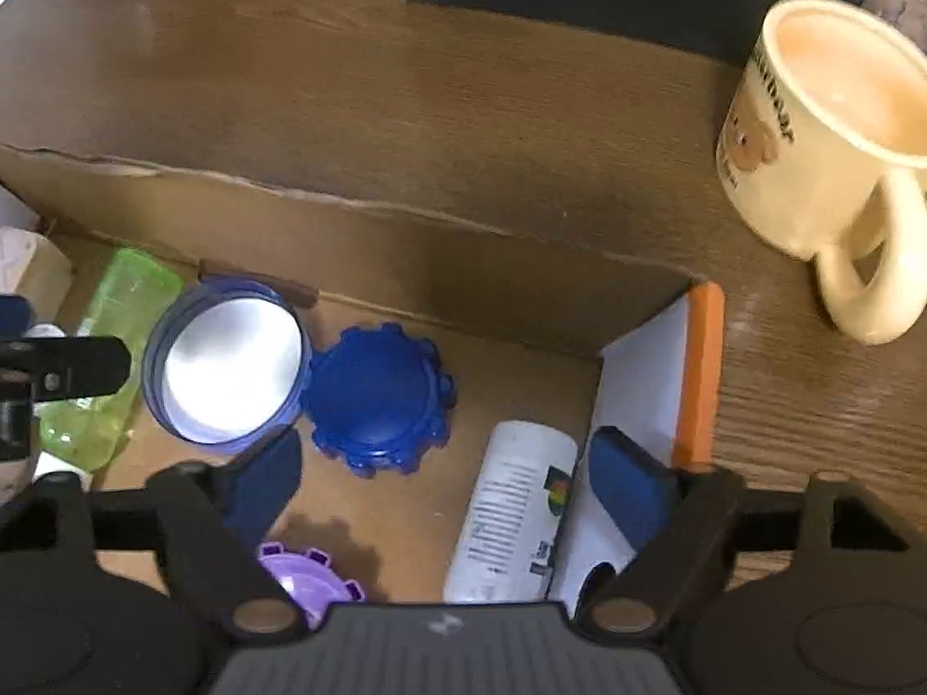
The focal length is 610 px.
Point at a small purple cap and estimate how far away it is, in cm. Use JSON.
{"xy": [307, 583], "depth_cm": 17.0}
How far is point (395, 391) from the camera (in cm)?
20.4
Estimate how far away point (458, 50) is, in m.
0.31
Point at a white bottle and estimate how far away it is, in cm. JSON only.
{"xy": [512, 509], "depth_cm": 17.3}
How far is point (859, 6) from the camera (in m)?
0.23
